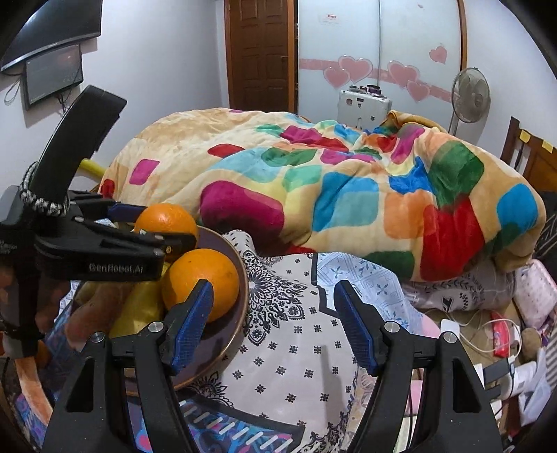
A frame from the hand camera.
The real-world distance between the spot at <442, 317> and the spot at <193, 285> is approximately 0.469 m.
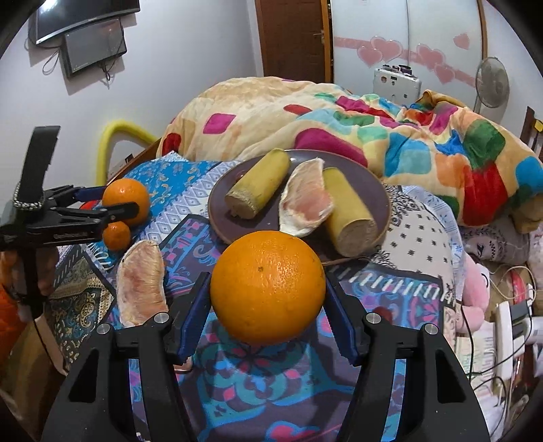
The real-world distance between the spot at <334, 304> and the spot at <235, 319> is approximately 0.046 m.
